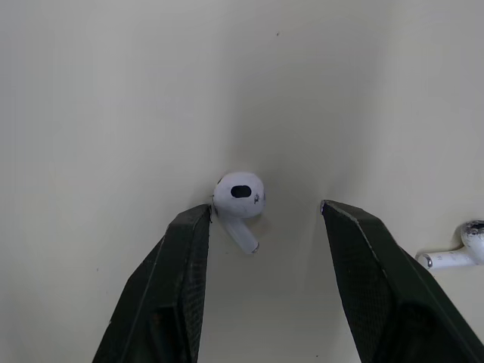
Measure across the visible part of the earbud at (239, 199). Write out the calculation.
Real size ≈ 2.5 cm
Opposite edges: (236, 242), (241, 172)
Apparent size = sqrt((241 - 236)^2 + (242 - 172)^2) = 70 px
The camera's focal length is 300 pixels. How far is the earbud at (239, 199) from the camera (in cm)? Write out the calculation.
Depth = focal length * real size / apparent size = 300 * 2.5 / 70 = 10.7 cm
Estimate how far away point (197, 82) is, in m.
0.091
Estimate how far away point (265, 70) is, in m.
0.092
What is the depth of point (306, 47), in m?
0.091
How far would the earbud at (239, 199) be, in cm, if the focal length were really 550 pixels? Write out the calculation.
Depth = focal length * real size / apparent size = 550 * 2.5 / 70 = 19.6 cm
